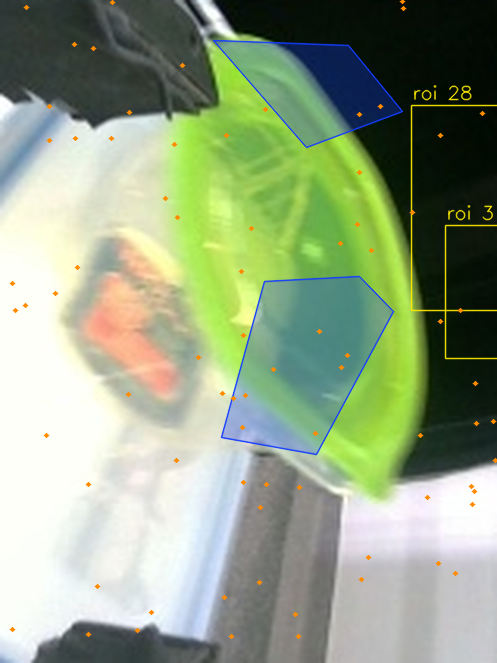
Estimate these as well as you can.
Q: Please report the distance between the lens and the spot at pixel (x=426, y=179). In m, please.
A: 1.30
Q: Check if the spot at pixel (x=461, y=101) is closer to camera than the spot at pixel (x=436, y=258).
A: Yep
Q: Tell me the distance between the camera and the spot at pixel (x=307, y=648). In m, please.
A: 1.66
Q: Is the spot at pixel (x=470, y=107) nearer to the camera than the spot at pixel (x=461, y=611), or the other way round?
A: spot at pixel (x=470, y=107)
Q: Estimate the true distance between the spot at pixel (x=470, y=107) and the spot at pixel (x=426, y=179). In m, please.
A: 0.16
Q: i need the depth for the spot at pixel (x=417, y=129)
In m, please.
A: 1.25
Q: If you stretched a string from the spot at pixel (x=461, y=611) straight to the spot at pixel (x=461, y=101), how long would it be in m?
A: 1.05
